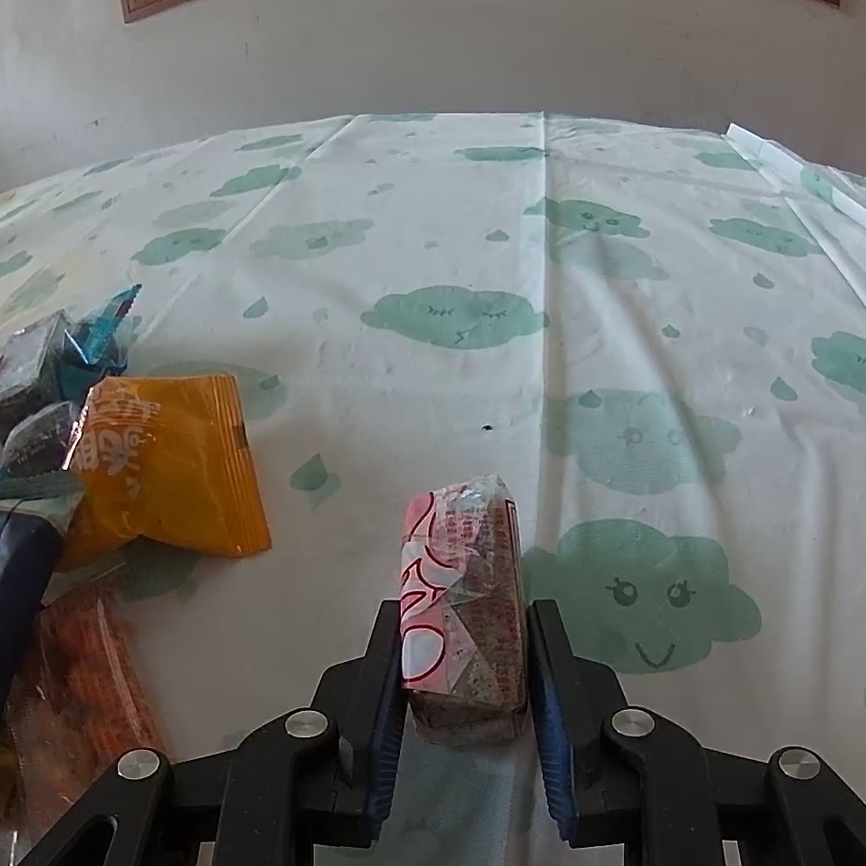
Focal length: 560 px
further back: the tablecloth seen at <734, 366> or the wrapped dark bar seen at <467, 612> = tablecloth
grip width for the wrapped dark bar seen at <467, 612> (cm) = 2
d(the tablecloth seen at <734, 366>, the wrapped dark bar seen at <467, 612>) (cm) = 15
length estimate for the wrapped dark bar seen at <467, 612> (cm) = 5
